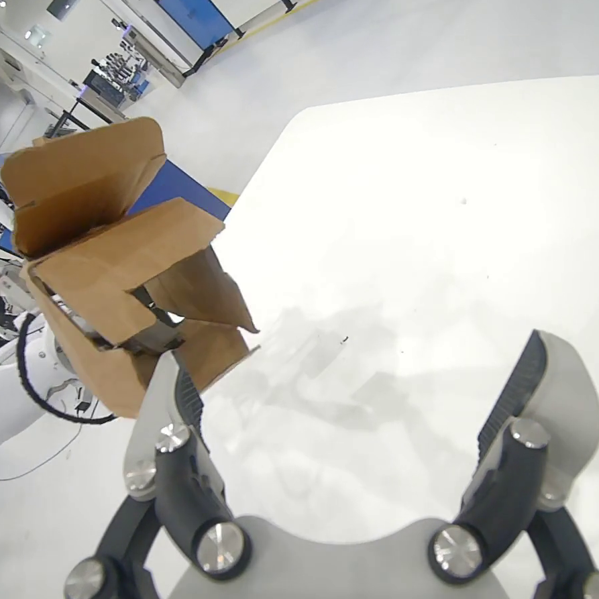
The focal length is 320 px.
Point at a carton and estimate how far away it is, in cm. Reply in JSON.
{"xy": [109, 264], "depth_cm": 13.5}
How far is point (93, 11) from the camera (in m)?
4.04
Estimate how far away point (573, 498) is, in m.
0.22
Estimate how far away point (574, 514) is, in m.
0.22
